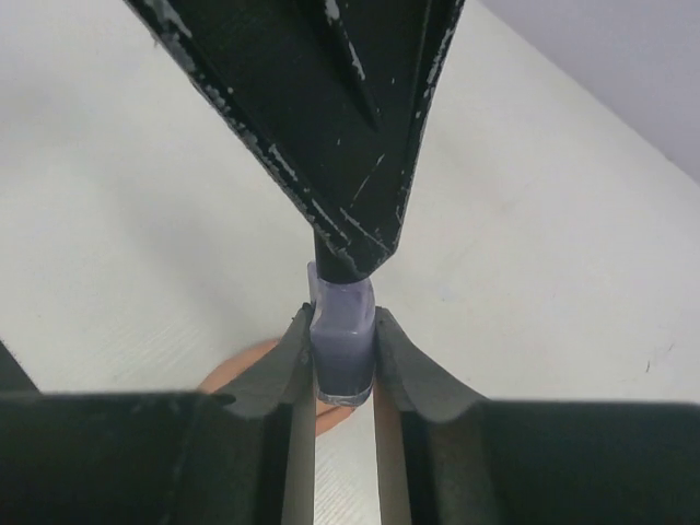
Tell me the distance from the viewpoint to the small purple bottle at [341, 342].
12 cm

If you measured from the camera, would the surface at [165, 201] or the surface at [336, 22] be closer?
The surface at [336, 22]

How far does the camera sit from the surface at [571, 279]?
46 cm

